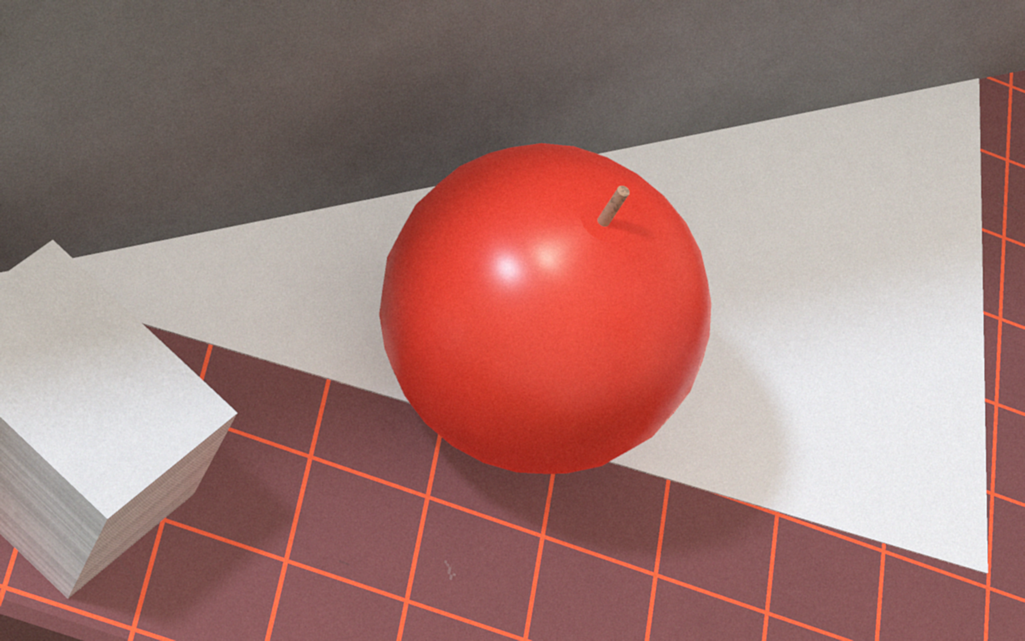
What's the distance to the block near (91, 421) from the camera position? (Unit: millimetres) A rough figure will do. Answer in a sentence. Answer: Seen from the camera, the block near (91, 421) lies at a depth of 511 millimetres.
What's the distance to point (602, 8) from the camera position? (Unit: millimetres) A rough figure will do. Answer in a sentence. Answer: Seen from the camera, point (602, 8) lies at a depth of 579 millimetres.
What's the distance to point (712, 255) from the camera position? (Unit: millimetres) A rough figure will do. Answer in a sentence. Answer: Seen from the camera, point (712, 255) lies at a depth of 632 millimetres.
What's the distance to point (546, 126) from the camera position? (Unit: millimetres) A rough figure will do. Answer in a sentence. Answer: Seen from the camera, point (546, 126) lies at a depth of 613 millimetres.
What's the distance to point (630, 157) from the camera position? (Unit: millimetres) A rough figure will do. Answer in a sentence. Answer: Seen from the camera, point (630, 157) lies at a depth of 640 millimetres.
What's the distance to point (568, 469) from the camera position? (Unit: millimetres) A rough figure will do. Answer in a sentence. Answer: Seen from the camera, point (568, 469) lies at a depth of 556 millimetres.
